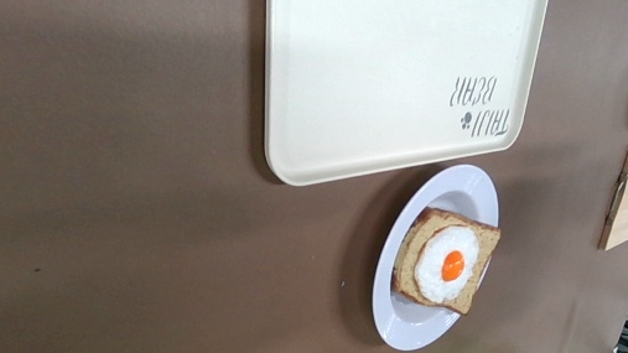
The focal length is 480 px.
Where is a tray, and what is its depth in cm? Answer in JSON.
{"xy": [403, 37], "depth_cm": 42.4}
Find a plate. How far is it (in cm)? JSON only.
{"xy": [462, 190], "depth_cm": 52.6}
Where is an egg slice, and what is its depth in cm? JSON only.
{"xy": [446, 261], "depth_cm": 52.7}
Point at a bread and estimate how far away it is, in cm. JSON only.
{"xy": [432, 221], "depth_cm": 50.9}
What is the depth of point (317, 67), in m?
0.371
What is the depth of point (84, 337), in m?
0.313
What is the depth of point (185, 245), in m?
0.343
